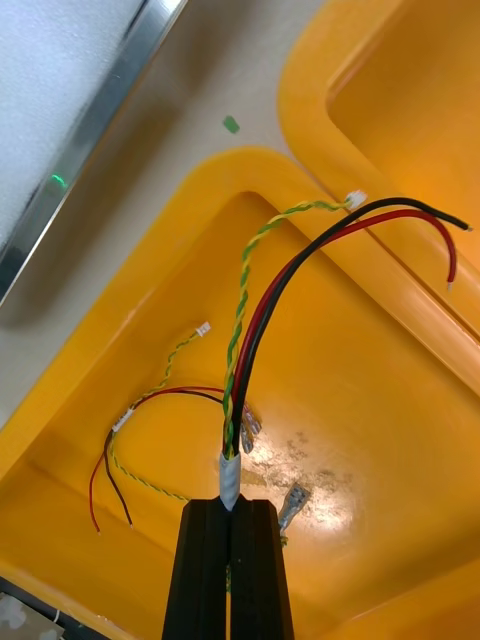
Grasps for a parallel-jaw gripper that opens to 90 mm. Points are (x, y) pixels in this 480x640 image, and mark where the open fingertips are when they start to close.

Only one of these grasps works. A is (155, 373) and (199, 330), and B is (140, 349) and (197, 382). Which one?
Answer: B

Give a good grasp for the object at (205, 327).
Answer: [[146, 334], [206, 371]]

